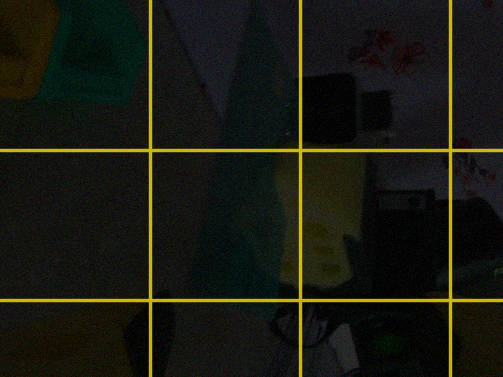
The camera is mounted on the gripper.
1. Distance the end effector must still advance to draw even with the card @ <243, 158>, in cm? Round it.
2
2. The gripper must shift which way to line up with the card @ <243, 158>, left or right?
left
